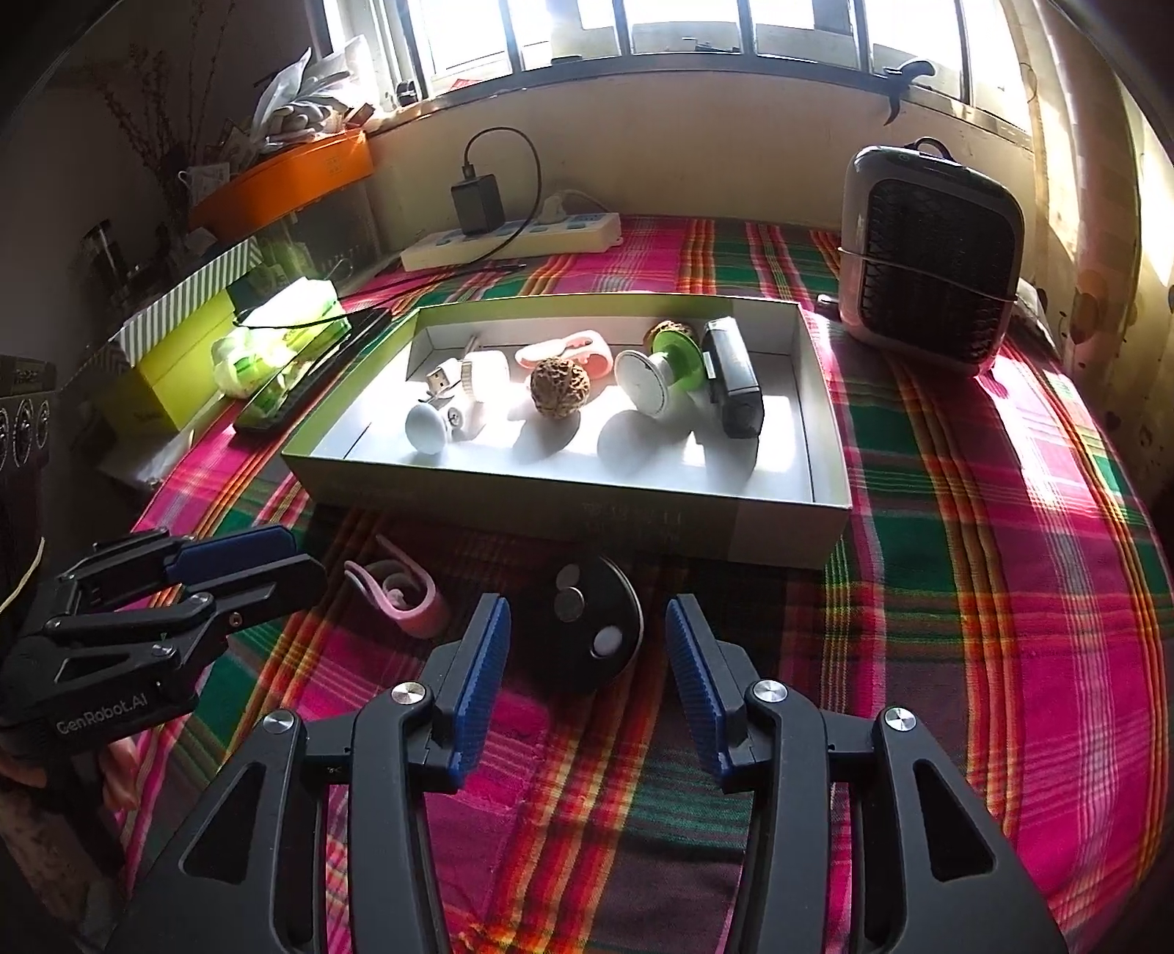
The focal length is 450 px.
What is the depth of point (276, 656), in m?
0.153
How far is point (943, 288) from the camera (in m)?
0.173
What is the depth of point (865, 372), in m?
0.221
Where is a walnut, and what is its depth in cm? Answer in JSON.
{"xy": [560, 386], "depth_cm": 20.5}
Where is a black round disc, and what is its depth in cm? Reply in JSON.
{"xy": [588, 635], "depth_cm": 12.7}
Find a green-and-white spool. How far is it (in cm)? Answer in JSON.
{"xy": [654, 379], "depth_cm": 19.4}
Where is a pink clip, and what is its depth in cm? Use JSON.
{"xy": [402, 599], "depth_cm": 15.3}
